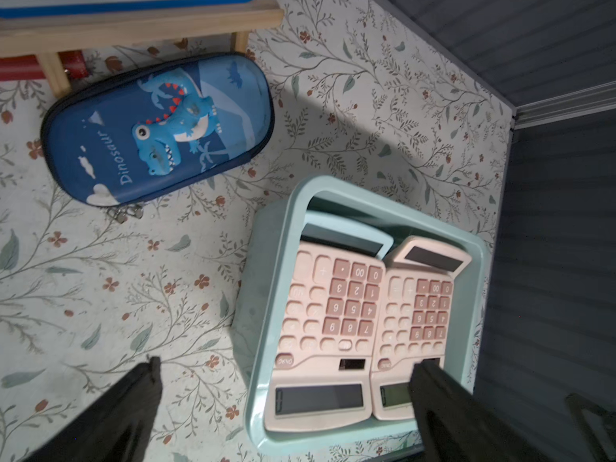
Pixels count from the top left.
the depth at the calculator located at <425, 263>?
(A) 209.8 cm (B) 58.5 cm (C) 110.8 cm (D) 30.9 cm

(D)

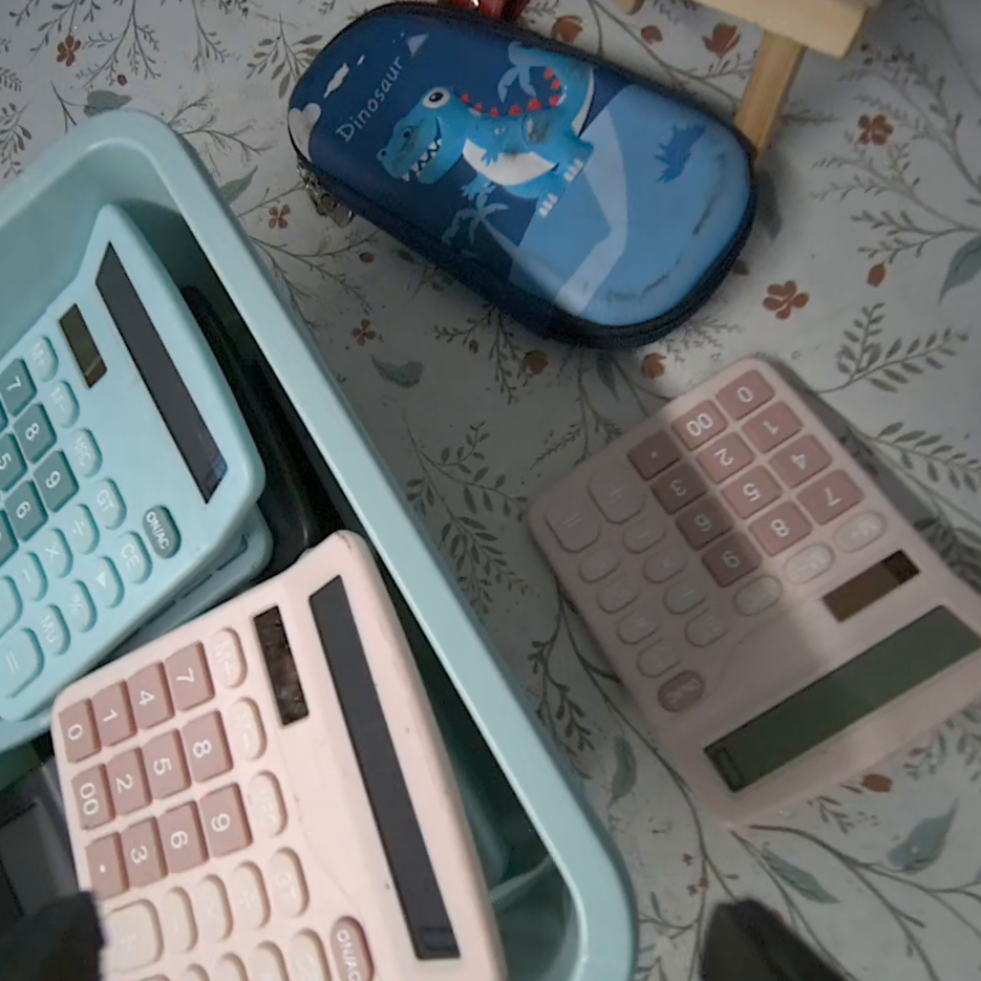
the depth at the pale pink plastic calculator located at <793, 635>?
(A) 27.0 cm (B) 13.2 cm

(A)

